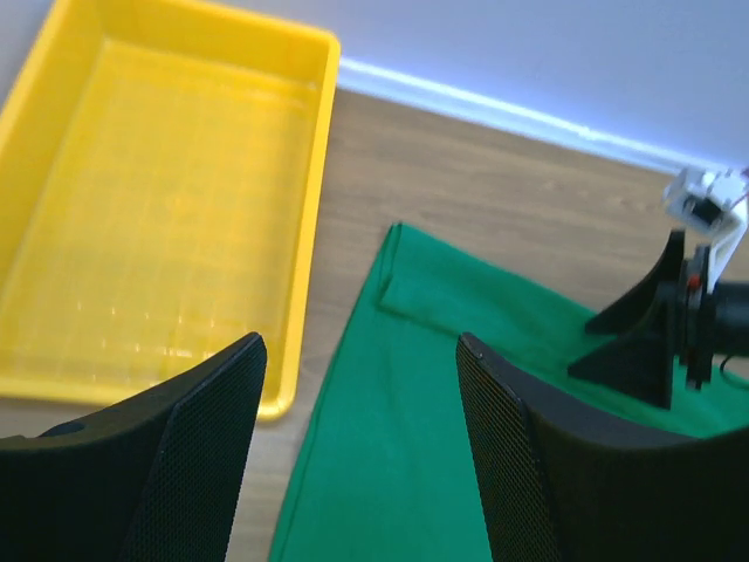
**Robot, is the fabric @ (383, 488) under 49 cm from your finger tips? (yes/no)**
Yes.

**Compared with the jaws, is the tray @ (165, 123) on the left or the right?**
Left.

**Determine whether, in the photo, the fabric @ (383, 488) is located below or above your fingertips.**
Below.

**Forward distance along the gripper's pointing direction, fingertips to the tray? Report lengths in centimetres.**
31.9 cm.

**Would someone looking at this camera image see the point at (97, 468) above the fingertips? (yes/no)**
No.

